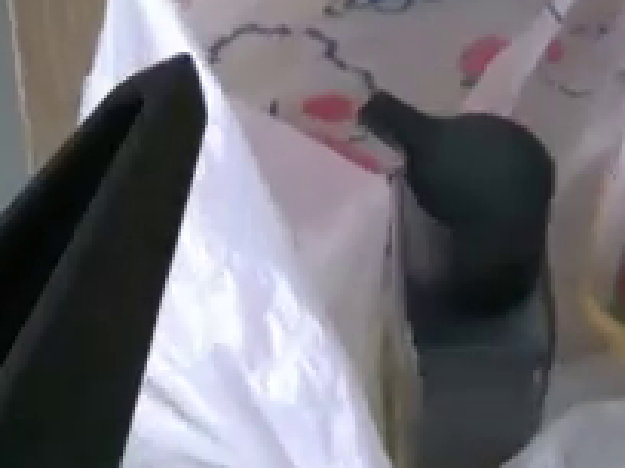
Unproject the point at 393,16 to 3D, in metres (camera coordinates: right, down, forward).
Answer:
(0.033, -0.088, 0.401)

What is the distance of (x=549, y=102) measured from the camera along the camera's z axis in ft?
1.208

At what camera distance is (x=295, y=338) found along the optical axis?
0.231m

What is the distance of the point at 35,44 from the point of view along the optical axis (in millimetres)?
410

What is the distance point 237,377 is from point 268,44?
18.8 cm

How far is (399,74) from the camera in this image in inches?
15.01

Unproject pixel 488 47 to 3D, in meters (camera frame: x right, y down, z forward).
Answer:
(0.071, -0.075, 0.393)

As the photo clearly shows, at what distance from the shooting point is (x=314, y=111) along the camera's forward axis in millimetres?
373

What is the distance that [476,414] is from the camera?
0.762 feet

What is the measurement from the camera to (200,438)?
265 mm

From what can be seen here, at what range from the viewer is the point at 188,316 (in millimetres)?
242

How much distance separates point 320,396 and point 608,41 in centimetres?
22.0

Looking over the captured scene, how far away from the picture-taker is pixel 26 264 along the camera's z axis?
0.097m

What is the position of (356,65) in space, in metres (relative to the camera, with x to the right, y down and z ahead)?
(0.018, -0.065, 0.383)

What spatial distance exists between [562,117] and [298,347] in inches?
7.10
